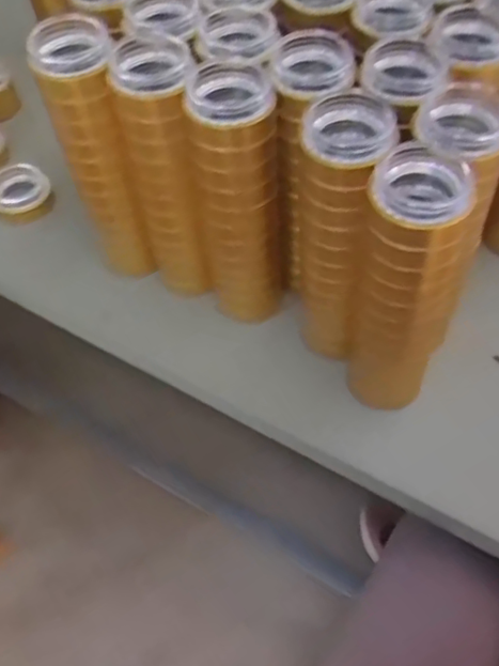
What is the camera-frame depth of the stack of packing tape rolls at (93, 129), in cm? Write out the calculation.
Edge pixels: (70, 12), (120, 273)
Real size across the view ≈ 24.3 cm
Size in the image = √((120 - 70)² + (273 - 12)²) = 266 px
Focal length ≈ 640 px
Depth = focal length · real size / size in the image = 640 · 24.3 / 266 = 58.5 cm
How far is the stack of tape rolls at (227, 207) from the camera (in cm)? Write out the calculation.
Edge pixels: (229, 61), (239, 320)
Real size across the view ≈ 22.9 cm
Size in the image = √((239 - 229)² + (320 - 61)²) = 259 px
Depth = focal length · real size / size in the image = 640 · 22.9 / 259 = 56.6 cm
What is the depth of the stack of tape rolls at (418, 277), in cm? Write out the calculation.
Edge pixels: (423, 145), (391, 410)
Real size across the view ≈ 20.9 cm
Size in the image = √((423 - 391)² + (410 - 145)²) = 267 px
Depth = focal length · real size / size in the image = 640 · 20.9 / 267 = 50.1 cm
